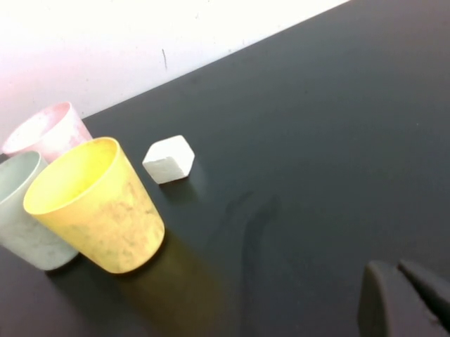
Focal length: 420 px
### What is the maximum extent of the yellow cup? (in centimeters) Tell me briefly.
Probably 8.8 cm.

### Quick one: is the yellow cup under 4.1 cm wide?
No

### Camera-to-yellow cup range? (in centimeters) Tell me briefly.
23.5 cm from the camera.

